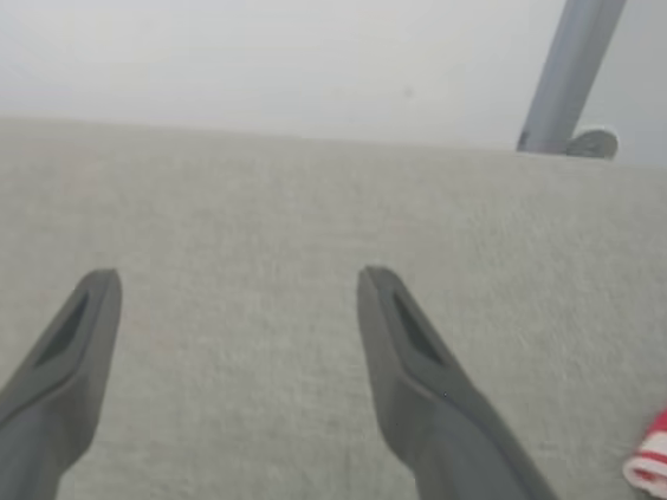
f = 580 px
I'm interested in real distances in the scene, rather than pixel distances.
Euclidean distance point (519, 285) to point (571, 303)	2.2 cm.
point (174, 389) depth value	21.8 cm.
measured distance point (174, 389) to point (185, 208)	10.8 cm.
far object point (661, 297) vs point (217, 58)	Point (217, 58).
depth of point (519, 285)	28.4 cm.
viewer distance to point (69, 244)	26.6 cm.
